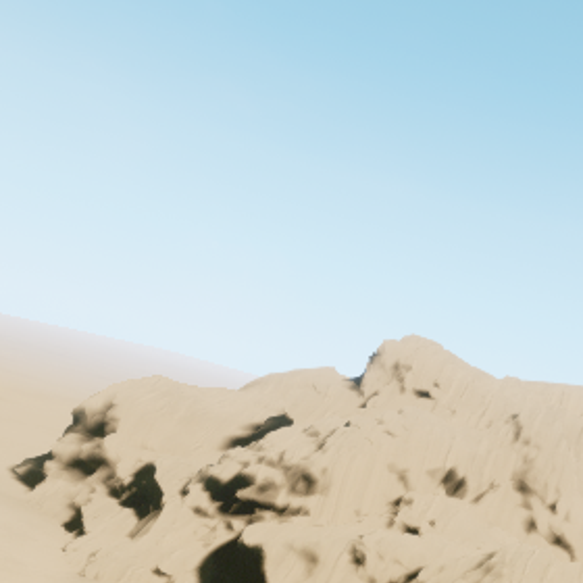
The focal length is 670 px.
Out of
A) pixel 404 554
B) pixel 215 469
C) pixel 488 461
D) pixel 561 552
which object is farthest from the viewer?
pixel 215 469

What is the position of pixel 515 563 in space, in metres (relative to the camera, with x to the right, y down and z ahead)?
(12.36, 15.06, 33.85)

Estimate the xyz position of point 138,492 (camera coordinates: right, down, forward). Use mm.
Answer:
(-14607, 19595, 61978)

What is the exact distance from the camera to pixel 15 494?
2782 inches

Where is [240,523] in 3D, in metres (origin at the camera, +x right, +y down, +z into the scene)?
(-4.20, 19.32, 52.27)

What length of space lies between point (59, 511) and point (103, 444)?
27.3 feet

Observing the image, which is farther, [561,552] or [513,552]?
[561,552]

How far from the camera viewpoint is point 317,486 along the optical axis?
5005cm

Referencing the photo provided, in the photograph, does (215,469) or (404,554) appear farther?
(215,469)

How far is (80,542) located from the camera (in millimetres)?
54967

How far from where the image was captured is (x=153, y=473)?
62148 millimetres

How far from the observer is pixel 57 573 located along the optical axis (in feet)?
157

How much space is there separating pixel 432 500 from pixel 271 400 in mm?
30851

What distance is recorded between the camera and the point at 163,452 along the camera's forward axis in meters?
67.1

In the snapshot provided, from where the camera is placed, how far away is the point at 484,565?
35.3 m

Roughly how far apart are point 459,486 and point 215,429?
28732 mm

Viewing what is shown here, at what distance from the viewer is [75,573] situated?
4946 centimetres

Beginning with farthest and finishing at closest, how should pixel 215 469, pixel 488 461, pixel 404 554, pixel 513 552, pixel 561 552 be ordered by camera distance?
pixel 215 469, pixel 488 461, pixel 561 552, pixel 404 554, pixel 513 552

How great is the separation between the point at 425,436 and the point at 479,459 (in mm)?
4941

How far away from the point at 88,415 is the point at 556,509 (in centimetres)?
5217

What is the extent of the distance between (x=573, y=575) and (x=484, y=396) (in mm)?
26432

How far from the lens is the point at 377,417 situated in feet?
180

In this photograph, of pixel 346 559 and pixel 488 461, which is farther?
pixel 488 461
